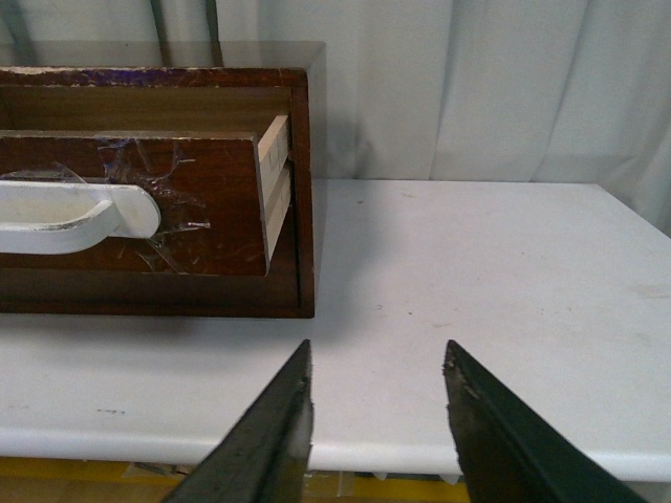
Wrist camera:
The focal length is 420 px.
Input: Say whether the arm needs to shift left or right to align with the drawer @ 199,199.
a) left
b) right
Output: a) left
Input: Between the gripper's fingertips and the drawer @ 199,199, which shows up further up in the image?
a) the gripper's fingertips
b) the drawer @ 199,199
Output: b) the drawer @ 199,199
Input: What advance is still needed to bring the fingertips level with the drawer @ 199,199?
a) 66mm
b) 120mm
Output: b) 120mm
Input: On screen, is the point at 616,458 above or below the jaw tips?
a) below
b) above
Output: a) below
